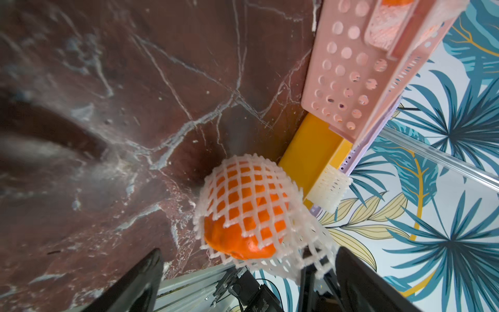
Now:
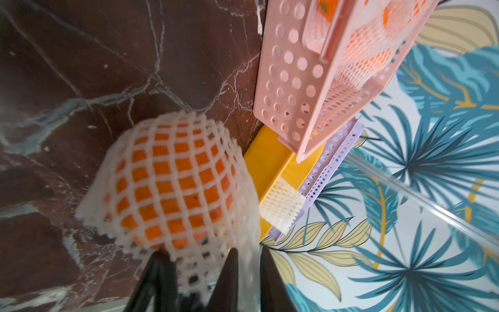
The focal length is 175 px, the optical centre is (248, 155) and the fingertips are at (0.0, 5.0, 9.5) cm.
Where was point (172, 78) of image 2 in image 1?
[247, 90]
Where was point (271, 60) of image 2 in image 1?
[325, 55]
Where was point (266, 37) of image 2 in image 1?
[321, 34]
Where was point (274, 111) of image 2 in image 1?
[327, 103]
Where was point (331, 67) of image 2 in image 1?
[398, 65]
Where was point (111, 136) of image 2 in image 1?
[205, 146]
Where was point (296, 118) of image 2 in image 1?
[352, 109]
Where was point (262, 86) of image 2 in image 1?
[314, 80]
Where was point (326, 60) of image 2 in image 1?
[394, 57]
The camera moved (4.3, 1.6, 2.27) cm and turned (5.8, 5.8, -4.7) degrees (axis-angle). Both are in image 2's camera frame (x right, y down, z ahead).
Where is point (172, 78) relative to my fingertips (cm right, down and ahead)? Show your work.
Same point in image 1: (247, 90)
Lens distortion: small
With the camera's turn undone = (247, 90) rotated by (-5.8, -5.8, 4.7) degrees = (234, 109)
Shift in x = 234 − 172 = 62 px
Pixels from centre = 234 − 248 = -14 px
Depth = (focal length × move right − pixels from centre × move ahead) ÷ shift = (175 × 4.3 − (-14) × 2.27) ÷ 62 = (752.5 − (-31.78)) ÷ 62 = 784.28 ÷ 62 = 12.6 cm
Right of the camera ≈ -5.5 cm
Down from the camera ≈ -5.2 cm
From the fingertips = (right, down, depth) − fingertips = (-5.5, -5.2, 12.6) − (0.0, 5.0, 9.5) = (-5.5, -10.2, 3.1) cm
Would the fingertips close on that exact spot? no
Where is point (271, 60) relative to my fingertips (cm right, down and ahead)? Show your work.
Same point in image 1: (325, 55)
Lens distortion: small
With the camera's turn undone = (325, 55) rotated by (-5.8, -5.8, 4.7) degrees = (308, 86)
Shift in x = 308 − 271 = 37 px
Pixels from centre = 308 − 248 = 60 px
Depth = (focal length × move right − pixels from centre × move ahead) ÷ shift = (175 × 4.3 − 60 × 2.27) ÷ 37 = (752.5 − 136.2) ÷ 37 = 616.3 ÷ 37 = 16.7 cm
Right of the camera ≈ 2.2 cm
Down from the camera ≈ -8.6 cm
From the fingertips = (right, down, depth) − fingertips = (2.2, -8.6, 16.7) − (0.0, 5.0, 9.5) = (2.2, -13.6, 7.2) cm
Would the fingertips close on that exact spot? no
